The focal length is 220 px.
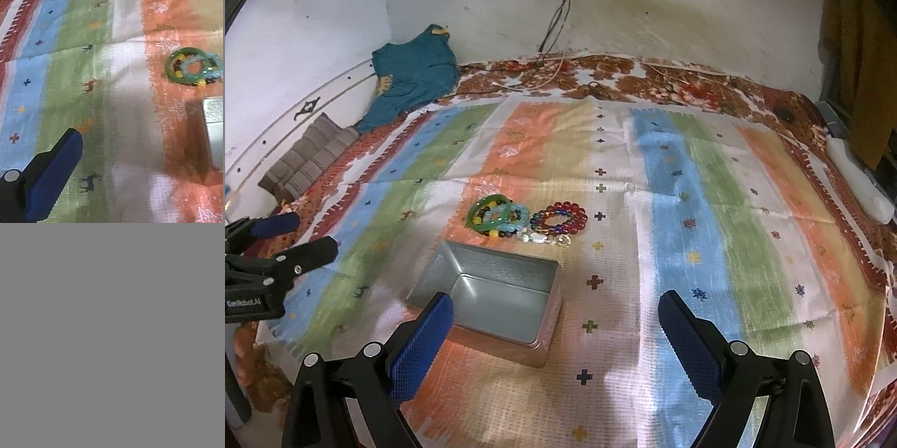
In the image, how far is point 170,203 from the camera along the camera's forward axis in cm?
23.4

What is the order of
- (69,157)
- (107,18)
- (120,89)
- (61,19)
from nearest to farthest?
(69,157) → (120,89) → (107,18) → (61,19)

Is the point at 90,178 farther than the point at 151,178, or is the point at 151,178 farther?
the point at 90,178

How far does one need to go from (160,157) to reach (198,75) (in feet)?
0.493

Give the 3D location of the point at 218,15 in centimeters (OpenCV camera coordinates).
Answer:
(22.0, -20.0, 38.8)

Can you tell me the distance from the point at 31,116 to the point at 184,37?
0.305 metres

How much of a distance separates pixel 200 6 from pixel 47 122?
0.392 meters

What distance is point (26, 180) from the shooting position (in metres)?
0.081

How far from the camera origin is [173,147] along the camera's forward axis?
276 mm

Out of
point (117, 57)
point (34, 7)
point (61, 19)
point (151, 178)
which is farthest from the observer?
point (34, 7)

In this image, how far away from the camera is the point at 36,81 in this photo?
0.390 m

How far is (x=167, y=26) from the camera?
1.320 feet

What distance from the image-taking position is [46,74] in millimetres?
392

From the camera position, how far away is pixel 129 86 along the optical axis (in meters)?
0.341

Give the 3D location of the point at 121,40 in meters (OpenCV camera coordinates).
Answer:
(0.016, -0.130, 0.394)

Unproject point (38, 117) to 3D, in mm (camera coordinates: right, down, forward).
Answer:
(-121, 13, 349)

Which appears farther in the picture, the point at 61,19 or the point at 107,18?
the point at 61,19

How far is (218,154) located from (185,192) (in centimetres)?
6.6

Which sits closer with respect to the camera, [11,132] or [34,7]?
[11,132]

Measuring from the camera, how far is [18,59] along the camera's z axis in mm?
424

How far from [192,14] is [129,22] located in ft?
0.448

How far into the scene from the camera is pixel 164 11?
1.405ft

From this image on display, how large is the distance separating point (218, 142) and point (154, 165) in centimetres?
8.9
